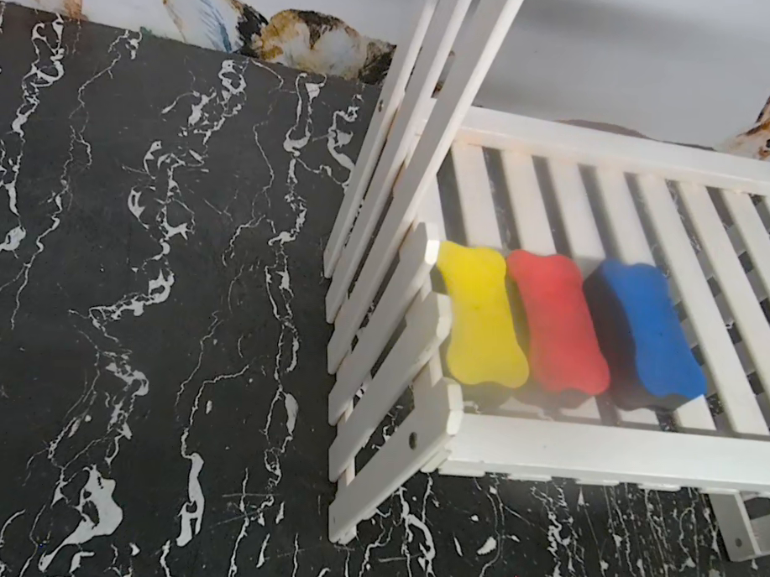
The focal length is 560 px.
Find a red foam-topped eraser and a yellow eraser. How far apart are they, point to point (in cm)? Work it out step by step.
Red foam-topped eraser: pixel (566, 354), depth ≈ 24.4 cm
Yellow eraser: pixel (482, 350), depth ≈ 23.8 cm
Offset in the image plane ≈ 3.8 cm
Depth offset = 24.4 - 23.8 = 0.6 cm
Total distance = √(offset in the image plane² + depth offset²) = √(3.8² + 0.6²) = 3.8 cm
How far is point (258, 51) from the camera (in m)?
0.564
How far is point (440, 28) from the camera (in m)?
0.234
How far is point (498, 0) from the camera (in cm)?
18.5
